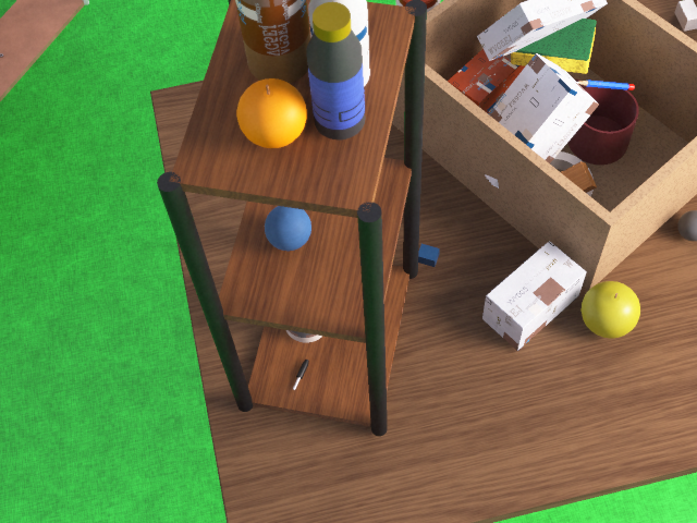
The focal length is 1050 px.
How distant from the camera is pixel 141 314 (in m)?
2.382

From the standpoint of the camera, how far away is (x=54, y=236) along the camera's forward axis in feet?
8.177

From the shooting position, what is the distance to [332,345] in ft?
4.529

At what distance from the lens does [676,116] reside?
1.508 meters

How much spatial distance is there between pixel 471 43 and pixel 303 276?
59.3cm

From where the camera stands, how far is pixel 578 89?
1.392 m

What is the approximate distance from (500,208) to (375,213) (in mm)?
618

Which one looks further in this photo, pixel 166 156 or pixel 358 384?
pixel 166 156

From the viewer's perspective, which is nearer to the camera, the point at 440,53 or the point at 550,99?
the point at 550,99

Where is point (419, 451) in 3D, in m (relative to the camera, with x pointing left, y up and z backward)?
(-0.090, -0.239, -1.318)

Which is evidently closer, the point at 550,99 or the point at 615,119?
the point at 550,99

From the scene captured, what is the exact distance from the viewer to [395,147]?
1.546 meters

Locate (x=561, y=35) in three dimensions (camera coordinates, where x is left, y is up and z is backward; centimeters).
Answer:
(-29.3, 31.1, -144.5)

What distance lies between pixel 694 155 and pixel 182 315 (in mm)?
1354

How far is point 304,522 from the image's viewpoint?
1280 millimetres

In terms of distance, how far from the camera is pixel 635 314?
52.67 inches

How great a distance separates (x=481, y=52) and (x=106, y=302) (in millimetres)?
1216
